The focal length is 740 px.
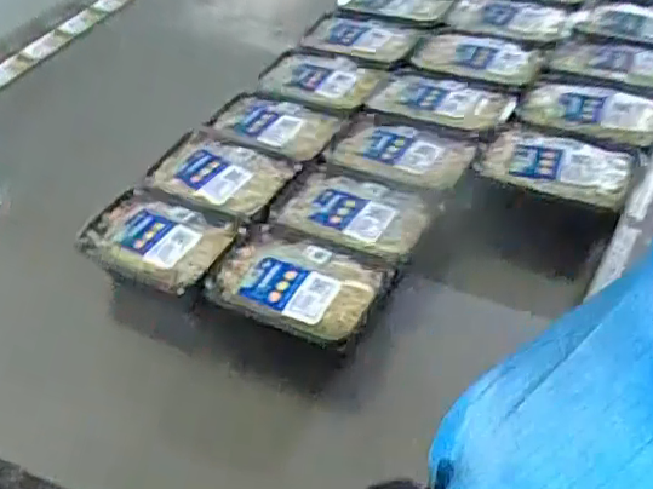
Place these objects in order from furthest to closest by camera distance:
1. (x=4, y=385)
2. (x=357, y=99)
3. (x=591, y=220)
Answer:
(x=357, y=99) → (x=4, y=385) → (x=591, y=220)

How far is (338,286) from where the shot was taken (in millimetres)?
782

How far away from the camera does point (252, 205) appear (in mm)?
918

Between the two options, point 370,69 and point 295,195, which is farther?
point 370,69

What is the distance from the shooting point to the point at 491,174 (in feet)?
2.872

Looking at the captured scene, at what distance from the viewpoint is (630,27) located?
1071 mm

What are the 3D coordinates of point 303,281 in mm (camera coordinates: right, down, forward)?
(-25, 40, 798)

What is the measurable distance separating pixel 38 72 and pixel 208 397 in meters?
0.879

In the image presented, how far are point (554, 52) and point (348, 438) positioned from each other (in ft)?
1.999

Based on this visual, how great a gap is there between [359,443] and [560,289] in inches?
12.92

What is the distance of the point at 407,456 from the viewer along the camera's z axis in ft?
3.206

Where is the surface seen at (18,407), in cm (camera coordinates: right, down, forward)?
(-39.0, 20.6, 94.5)

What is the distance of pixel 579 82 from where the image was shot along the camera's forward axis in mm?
996

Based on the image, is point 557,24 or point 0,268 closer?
point 0,268

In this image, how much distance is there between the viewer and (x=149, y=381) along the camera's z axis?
3.099 feet

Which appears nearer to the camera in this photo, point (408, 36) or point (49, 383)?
point (49, 383)

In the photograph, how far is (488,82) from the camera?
100.7cm

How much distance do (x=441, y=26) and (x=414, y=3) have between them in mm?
84

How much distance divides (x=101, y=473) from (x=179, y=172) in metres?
0.407

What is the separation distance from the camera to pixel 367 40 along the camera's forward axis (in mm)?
1123

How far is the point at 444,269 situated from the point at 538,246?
0.115m

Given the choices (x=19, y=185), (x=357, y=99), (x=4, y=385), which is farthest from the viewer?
(x=19, y=185)

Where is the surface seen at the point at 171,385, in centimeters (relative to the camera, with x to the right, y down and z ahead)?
(-19.7, 18.0, 94.6)
